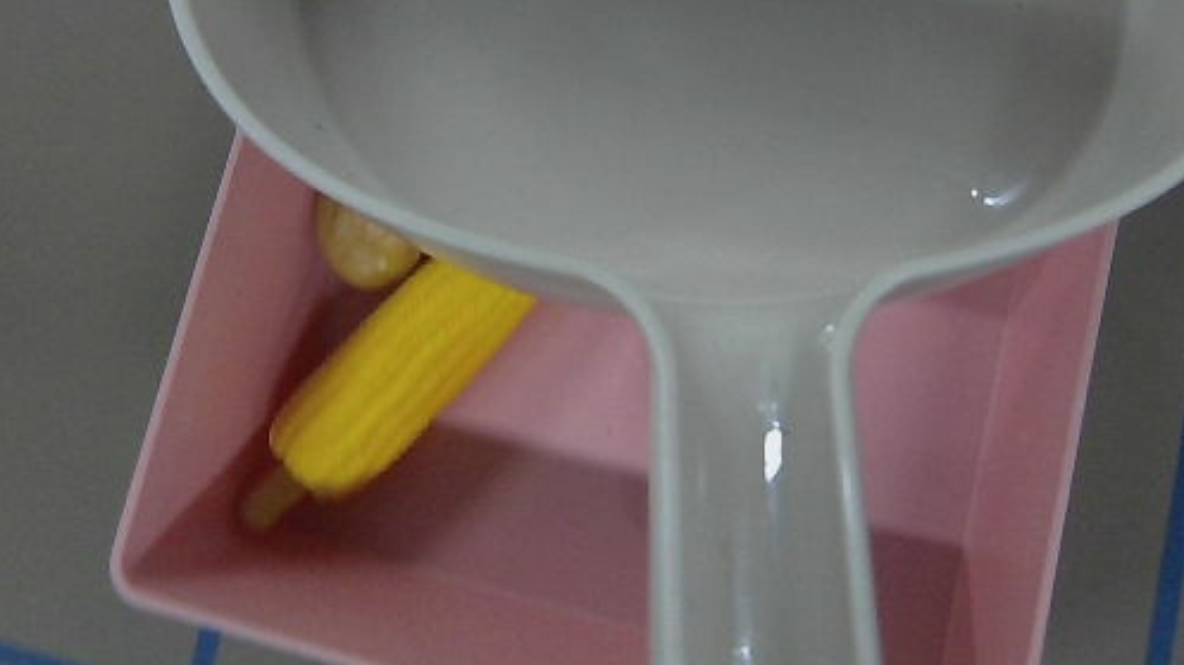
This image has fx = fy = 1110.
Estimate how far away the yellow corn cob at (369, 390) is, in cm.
46.5
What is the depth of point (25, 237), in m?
0.520
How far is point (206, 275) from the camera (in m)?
0.411
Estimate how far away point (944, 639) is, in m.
0.457
